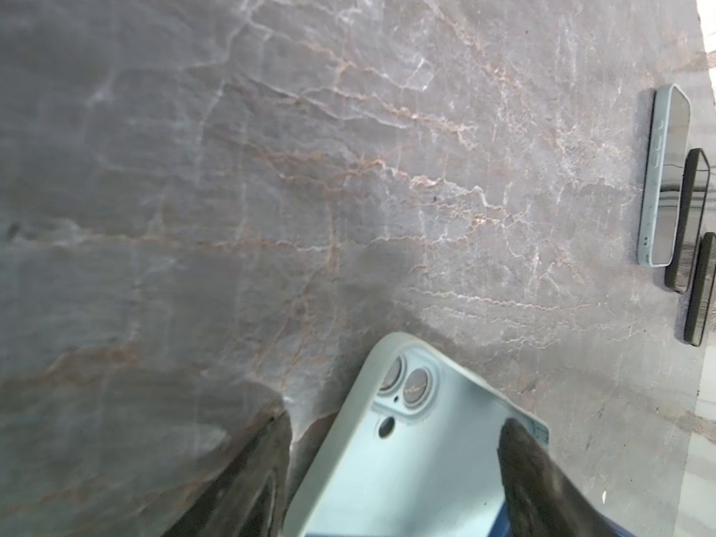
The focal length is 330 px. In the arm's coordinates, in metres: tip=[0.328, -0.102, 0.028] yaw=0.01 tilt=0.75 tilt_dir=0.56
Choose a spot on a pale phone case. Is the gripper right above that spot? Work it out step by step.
Pale phone case: at (410, 480)
Going straight down, the gripper lands at: (351, 402)
Offset right in the picture ≈ 0.030 m
Offset up in the picture ≈ -0.044 m
Picture right, in the arm's axes = (cos(yaw), sin(yaw)) = (cos(0.01), sin(0.01)) = (1.000, 0.010)
Picture up, in the arm's axes = (-sin(yaw), cos(yaw)) = (-0.010, 1.000)
Move = offset right · picture right + offset up · picture up = 0.030 · (1.000, 0.010) + (-0.044) · (-0.010, 1.000) = (0.030, -0.044) m
Goal = tip + move = (0.328, -0.102) + (0.030, -0.044) = (0.358, -0.146) m
Distance to move = √(0.030² + (-0.044)²) = 0.053 m
Lined up (within 0.02 m)? 0.053 ≥ 0.02, so no
